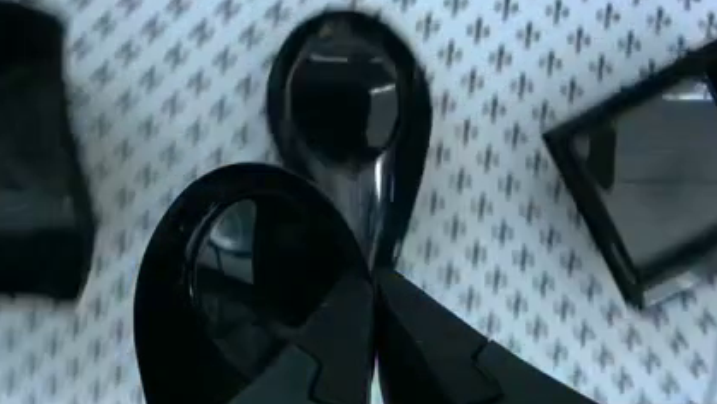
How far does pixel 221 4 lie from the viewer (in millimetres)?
177

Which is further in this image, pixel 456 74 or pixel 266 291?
pixel 456 74

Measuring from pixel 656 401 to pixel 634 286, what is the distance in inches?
2.08

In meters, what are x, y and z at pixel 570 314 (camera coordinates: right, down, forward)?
(0.071, 0.038, 0.190)

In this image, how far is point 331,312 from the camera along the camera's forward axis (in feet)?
0.276

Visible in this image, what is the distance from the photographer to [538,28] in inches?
7.03

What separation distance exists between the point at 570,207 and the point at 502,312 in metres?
0.041

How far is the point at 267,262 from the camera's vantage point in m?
0.128

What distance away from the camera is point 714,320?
0.190 metres

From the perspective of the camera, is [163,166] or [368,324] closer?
[368,324]

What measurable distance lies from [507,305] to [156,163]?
12.7cm

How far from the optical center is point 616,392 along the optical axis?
194 millimetres

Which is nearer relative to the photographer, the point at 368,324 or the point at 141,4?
the point at 368,324

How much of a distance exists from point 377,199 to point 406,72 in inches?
1.52

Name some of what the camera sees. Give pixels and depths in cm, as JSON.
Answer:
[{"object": "teardrop plate", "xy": [240, 295], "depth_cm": 12.7}]

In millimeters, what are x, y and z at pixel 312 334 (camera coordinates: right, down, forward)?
(-6, 18, 76)

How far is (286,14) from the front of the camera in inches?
7.00

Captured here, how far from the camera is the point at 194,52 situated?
0.179 m
